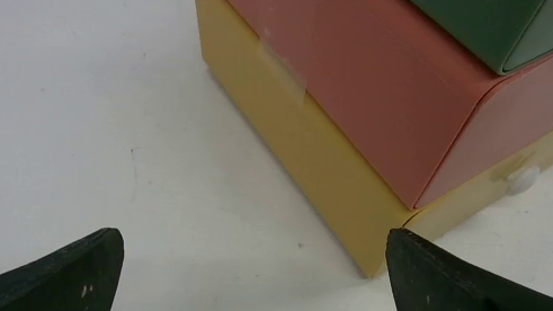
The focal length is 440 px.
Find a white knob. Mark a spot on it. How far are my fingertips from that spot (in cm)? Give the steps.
Where the fingertips would meet: pixel (252, 239), depth ~ 14.9 cm
White knob: pixel (523, 178), depth ~ 23.7 cm
Ahead = object depth - fingertip depth = 23.7 - 14.9 = 8.8 cm
Right of the fingertips ~ 14.3 cm
Down from the fingertips ~ -2.3 cm
Distance = sqrt(ahead**2 + right**2 + down**2) = sqrt(8.8**2 + 14.3**2 + (-2.3)**2) = 16.9 cm
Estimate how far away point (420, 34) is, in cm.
13.7
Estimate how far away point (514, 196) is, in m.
0.269
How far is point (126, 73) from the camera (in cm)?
32.1
